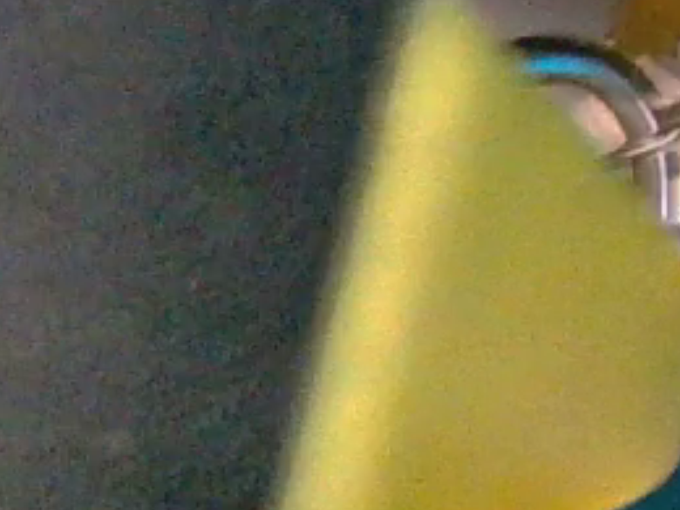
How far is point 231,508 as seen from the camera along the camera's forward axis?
5.1 centimetres

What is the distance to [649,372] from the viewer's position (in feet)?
0.227

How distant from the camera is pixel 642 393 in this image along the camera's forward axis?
0.226ft

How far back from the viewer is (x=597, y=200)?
2.35 inches

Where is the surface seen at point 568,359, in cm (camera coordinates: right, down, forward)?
(1.4, 0.6, 6.1)

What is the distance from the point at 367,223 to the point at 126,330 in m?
0.012

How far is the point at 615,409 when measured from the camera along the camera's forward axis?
0.220ft

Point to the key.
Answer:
[605, 87]

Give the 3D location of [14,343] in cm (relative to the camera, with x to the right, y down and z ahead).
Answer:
(-1.4, 0.4, 4.9)

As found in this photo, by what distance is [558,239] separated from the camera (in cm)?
5.8

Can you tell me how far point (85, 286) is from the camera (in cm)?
4.9

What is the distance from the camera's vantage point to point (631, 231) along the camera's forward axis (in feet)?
0.207

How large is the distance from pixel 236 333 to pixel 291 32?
14mm
